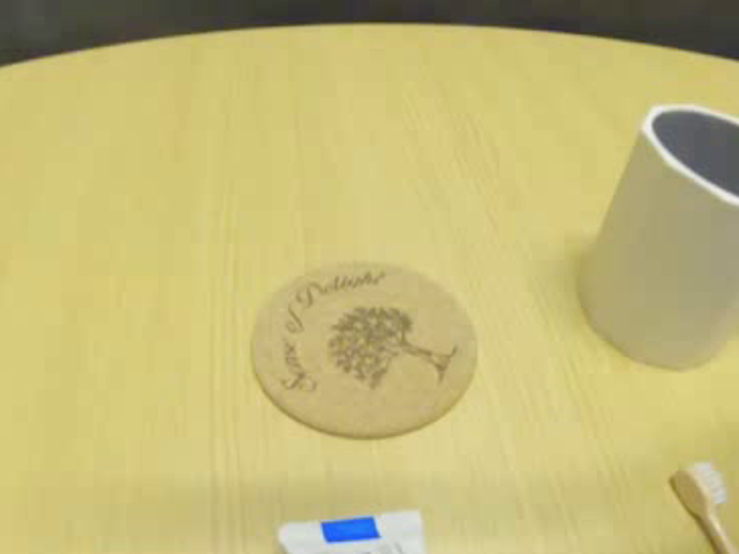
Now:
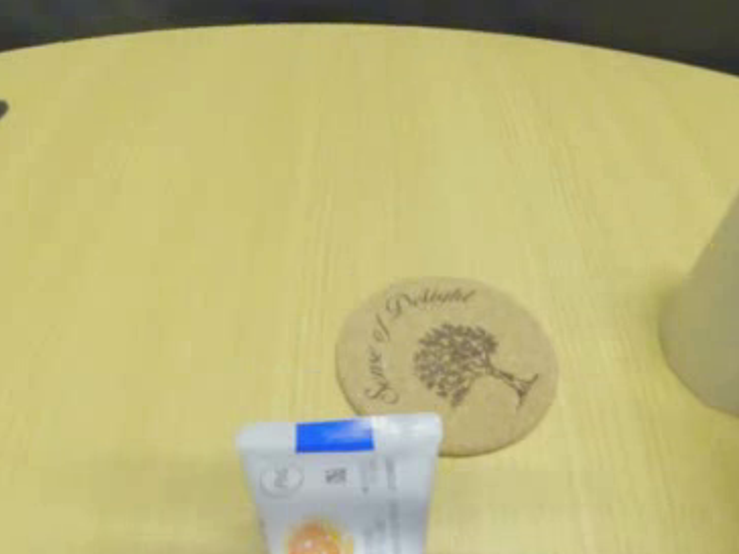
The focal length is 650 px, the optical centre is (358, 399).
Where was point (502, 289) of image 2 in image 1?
[412, 268]
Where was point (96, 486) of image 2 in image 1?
[31, 500]
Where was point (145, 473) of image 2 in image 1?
[77, 483]
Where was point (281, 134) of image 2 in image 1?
[183, 142]
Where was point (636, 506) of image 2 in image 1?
[572, 465]
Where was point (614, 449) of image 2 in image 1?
[541, 412]
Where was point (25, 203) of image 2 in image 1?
out of view
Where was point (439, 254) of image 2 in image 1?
[347, 241]
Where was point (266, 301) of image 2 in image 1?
[180, 303]
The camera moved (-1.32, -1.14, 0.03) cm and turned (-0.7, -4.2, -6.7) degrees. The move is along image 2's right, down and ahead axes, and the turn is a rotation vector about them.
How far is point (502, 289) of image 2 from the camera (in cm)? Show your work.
Same point in image 1: (412, 268)
Lens distortion: too large to triangulate
Depth ≈ 32.1 cm
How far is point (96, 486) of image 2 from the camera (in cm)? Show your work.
Same point in image 1: (31, 500)
Lens distortion: too large to triangulate
Depth ≈ 25.8 cm
